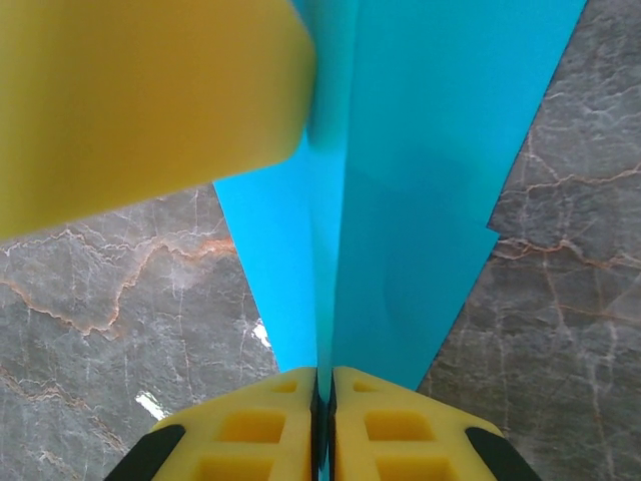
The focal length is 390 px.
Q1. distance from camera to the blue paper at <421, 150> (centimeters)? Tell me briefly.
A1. Seen from the camera, the blue paper at <421, 150> lies at a depth of 9.2 cm.

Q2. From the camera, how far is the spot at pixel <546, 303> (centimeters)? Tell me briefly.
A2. The estimated depth of the spot at pixel <546, 303> from the camera is 8.4 cm.

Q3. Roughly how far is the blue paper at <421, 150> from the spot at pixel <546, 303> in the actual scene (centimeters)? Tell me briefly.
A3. The distance from the blue paper at <421, 150> to the spot at pixel <546, 303> is 4.3 cm.

